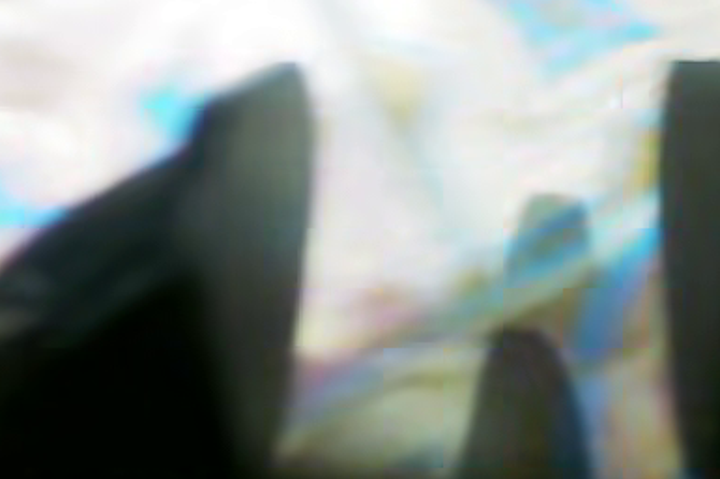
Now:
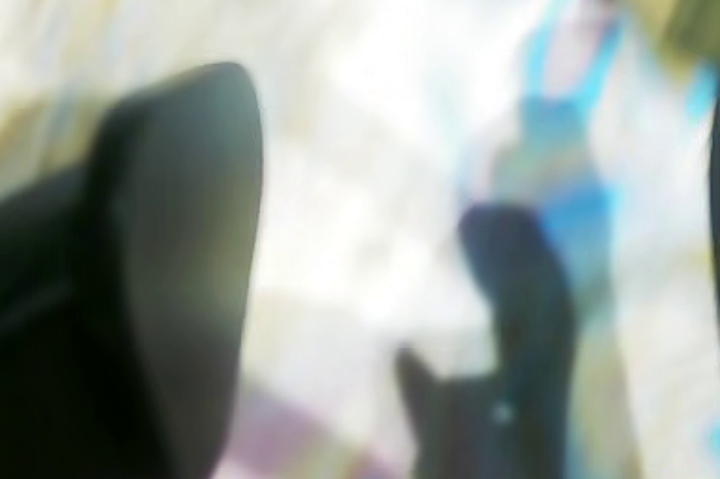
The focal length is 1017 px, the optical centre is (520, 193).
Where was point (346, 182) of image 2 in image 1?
out of view
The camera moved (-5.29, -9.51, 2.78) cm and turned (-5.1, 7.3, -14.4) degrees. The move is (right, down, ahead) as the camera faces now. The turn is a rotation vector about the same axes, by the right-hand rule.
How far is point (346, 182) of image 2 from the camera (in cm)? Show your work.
Match in image 1: out of view, so can't triangulate
Estimated depth ≈ 14.6 cm
